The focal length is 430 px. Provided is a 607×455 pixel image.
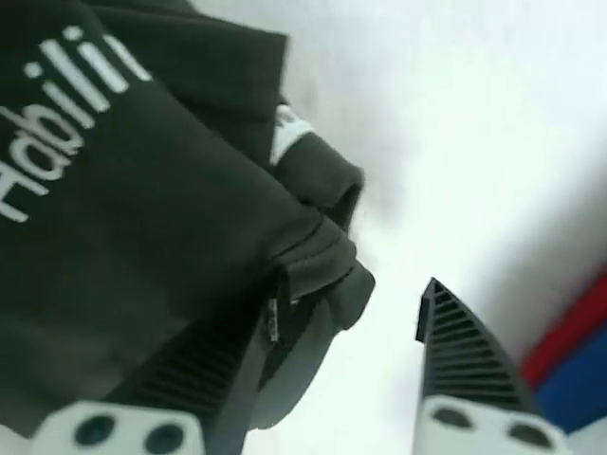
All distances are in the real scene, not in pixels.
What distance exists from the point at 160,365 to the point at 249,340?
0.068 feet

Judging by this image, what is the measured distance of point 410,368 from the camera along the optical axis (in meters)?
0.16

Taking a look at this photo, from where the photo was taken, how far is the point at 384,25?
0.365ft

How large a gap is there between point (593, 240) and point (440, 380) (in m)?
0.08

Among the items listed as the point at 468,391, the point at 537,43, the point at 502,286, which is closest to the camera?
the point at 468,391

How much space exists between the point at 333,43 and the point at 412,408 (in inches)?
5.45

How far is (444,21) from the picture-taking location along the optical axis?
0.11 m

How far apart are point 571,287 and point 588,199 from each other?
3.2 cm

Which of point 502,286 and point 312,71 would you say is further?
point 502,286

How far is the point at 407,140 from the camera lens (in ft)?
0.41

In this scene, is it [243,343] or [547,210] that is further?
[547,210]

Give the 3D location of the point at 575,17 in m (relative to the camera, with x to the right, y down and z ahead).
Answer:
(0.067, -0.054, 0.108)

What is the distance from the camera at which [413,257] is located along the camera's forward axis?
14.1 centimetres

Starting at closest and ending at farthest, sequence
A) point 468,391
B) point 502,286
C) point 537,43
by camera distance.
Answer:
point 468,391
point 537,43
point 502,286

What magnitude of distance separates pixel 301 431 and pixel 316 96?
137mm

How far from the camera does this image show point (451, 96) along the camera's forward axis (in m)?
0.12

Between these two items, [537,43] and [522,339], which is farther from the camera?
[522,339]

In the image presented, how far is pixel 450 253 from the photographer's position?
0.14 m

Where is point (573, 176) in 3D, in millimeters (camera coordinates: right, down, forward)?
(77, -15, 126)

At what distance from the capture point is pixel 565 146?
4.83 inches

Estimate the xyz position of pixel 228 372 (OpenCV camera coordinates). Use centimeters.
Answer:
(-1.8, 3.1, 9.1)

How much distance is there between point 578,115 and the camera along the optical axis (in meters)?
0.12

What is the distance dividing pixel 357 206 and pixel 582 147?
6.6 centimetres
